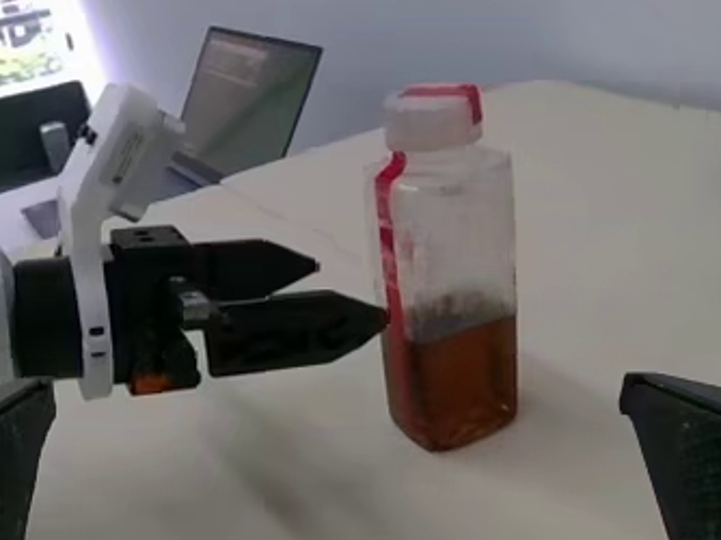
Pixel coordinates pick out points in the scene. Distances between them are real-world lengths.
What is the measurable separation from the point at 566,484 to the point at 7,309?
9.40 inches

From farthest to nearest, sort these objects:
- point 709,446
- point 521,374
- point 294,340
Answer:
1. point 521,374
2. point 294,340
3. point 709,446

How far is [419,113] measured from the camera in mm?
352

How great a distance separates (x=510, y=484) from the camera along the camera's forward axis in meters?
0.37

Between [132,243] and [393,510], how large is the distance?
6.16 inches

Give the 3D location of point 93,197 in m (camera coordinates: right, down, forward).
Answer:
(-0.100, -0.027, 0.314)

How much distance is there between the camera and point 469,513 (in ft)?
1.17

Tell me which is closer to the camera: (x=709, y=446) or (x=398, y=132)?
(x=709, y=446)

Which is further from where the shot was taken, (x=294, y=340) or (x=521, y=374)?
(x=521, y=374)

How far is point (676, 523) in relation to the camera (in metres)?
0.10

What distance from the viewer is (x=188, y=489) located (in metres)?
0.38

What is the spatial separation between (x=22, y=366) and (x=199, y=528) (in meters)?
0.10

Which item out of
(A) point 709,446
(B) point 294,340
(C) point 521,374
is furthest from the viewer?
(C) point 521,374

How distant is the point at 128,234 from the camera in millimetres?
345

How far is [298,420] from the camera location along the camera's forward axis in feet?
1.40

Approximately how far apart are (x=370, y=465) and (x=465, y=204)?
0.13 m

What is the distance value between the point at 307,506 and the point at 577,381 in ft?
0.50

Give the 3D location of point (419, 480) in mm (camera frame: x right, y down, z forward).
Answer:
(26, 93, 377)

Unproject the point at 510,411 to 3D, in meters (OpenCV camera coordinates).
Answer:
(0.069, 0.066, 0.404)

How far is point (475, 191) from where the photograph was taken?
1.180 ft

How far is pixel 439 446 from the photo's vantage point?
0.39 meters

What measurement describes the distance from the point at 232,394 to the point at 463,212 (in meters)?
0.17
